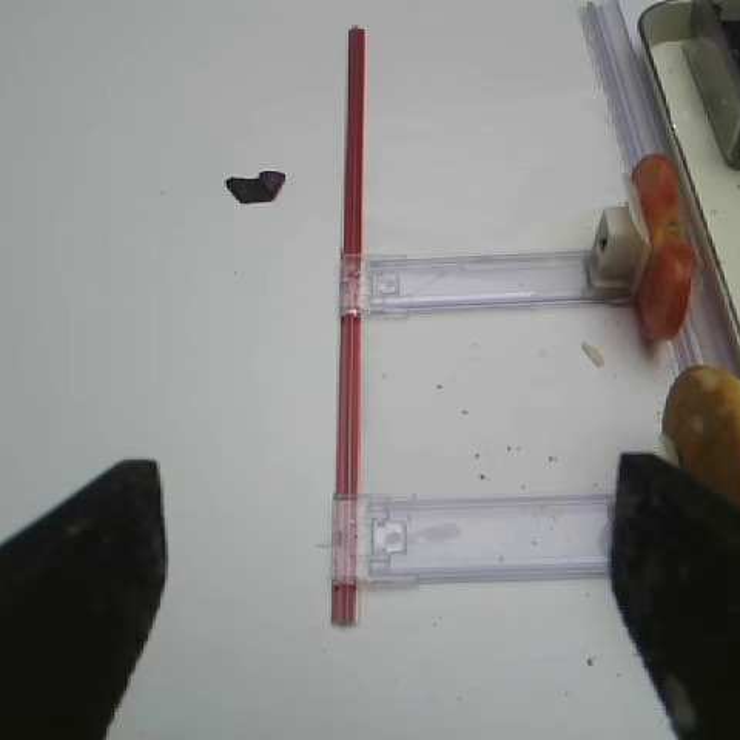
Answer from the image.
The tray stand tomato slices seen at 657,262 lies roughly 0.267 m from the fingertips.
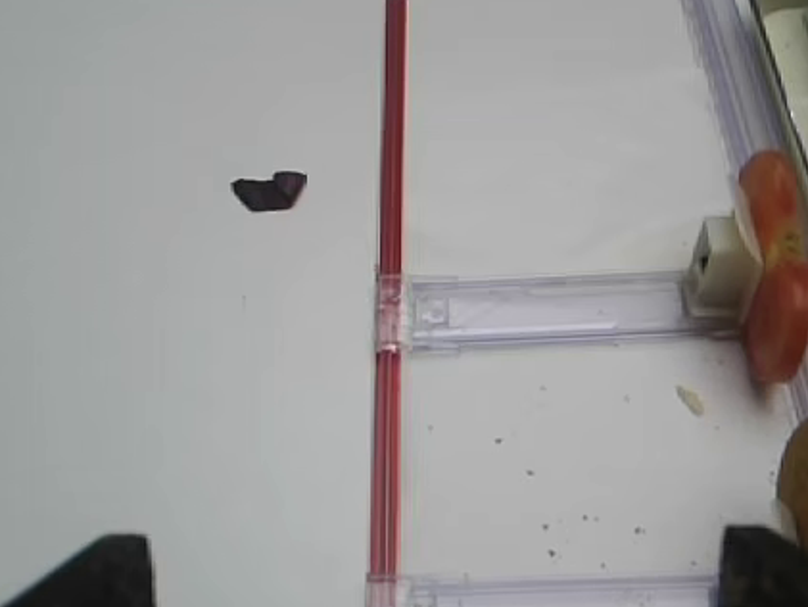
The purple scrap seen at 269,189 lies roughly 0.366 m from the fingertips.
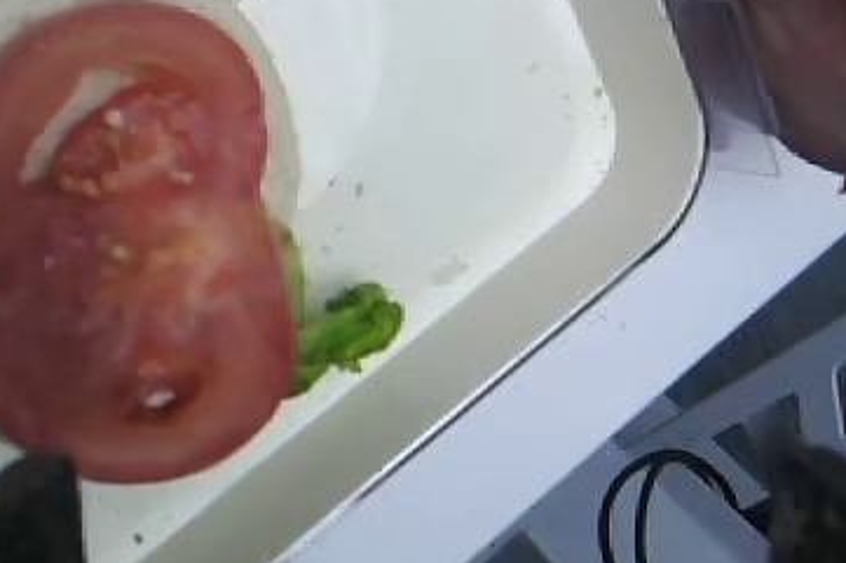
The tomato slice seen at 113,238 lies roughly 0.116 m from the fingertips.
